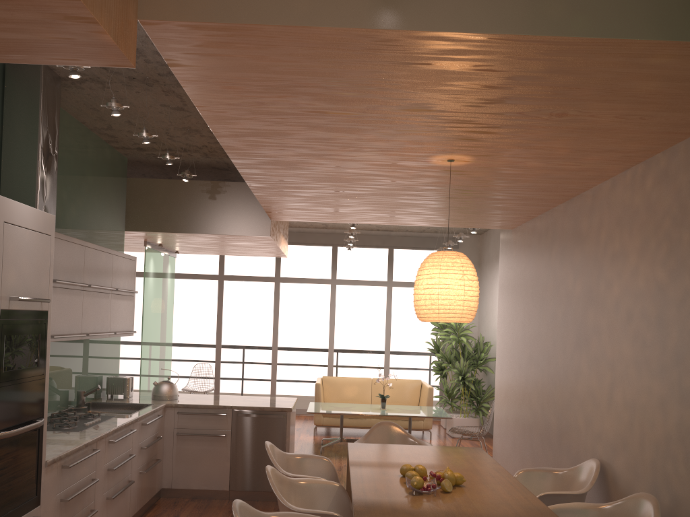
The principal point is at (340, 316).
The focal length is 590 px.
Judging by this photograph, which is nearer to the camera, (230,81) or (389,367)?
(230,81)

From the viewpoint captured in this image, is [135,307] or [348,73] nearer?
[348,73]

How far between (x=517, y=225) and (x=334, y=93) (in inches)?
152

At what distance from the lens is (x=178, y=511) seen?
5.26m

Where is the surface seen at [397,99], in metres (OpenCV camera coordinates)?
(0.26, -1.01, 2.78)

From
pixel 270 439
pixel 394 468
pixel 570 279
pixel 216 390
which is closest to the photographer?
pixel 394 468

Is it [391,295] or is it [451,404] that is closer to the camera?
[451,404]

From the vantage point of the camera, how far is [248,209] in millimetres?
6374

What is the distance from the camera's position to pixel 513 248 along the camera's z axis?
249 inches

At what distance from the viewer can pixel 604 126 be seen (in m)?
3.04

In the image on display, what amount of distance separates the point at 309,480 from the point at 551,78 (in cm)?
268

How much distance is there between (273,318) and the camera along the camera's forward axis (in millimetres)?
10775

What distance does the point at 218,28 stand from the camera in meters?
2.16

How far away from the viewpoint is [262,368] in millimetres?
10772

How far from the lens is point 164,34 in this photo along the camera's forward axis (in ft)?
7.29

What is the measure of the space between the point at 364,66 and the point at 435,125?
80 centimetres

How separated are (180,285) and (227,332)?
1190mm

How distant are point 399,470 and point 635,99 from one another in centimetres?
235

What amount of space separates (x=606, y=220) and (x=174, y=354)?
833 cm

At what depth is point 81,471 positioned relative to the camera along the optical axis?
12.5 feet

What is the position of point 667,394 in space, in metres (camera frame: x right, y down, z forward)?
(1.80, 0.43, 3.28)

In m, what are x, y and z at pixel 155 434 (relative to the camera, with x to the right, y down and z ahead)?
(-1.67, 1.07, 5.39)

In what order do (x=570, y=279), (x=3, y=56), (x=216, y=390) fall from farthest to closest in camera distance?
(x=216, y=390) > (x=570, y=279) > (x=3, y=56)
